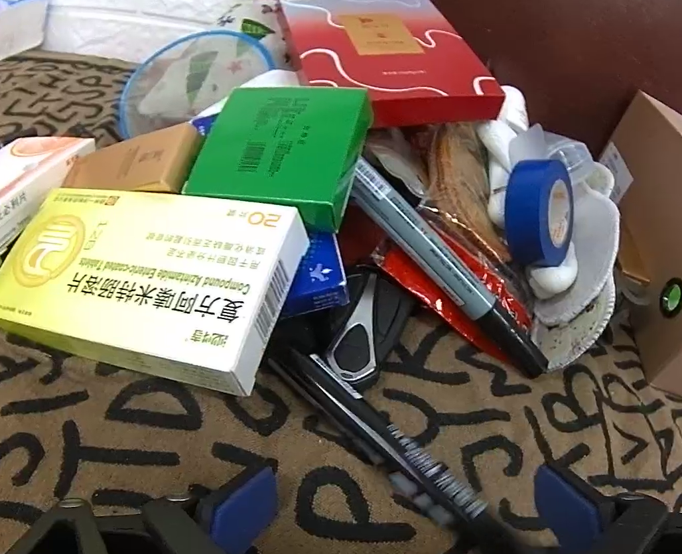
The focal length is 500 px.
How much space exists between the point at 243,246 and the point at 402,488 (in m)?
0.100

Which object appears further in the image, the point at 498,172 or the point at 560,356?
the point at 498,172

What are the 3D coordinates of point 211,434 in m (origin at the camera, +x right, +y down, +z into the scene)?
(-0.046, 0.053, 0.162)

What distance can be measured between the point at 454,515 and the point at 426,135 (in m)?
0.189

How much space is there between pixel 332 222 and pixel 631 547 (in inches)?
5.72

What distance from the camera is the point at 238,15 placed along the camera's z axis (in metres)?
0.293

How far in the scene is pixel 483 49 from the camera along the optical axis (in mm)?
402

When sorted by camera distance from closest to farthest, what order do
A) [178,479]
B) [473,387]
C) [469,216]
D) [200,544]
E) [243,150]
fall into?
1. [200,544]
2. [178,479]
3. [243,150]
4. [473,387]
5. [469,216]

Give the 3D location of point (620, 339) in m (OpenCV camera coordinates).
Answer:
(0.179, 0.036, 0.280)

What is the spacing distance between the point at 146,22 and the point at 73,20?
9.5cm

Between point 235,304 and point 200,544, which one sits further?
point 235,304

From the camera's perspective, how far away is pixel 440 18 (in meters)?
0.285

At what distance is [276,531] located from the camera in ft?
0.460

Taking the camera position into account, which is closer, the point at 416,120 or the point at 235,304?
the point at 235,304

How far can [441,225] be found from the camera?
226mm

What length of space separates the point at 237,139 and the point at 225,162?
12 millimetres

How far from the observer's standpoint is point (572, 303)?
0.748ft

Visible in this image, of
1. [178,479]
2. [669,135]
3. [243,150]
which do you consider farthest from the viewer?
[669,135]

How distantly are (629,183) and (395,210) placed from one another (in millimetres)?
261

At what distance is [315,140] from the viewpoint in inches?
7.33

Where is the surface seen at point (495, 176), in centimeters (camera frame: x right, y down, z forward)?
(8.2, -5.7, 25.7)

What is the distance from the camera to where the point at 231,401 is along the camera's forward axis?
17.3 centimetres

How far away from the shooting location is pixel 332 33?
263mm
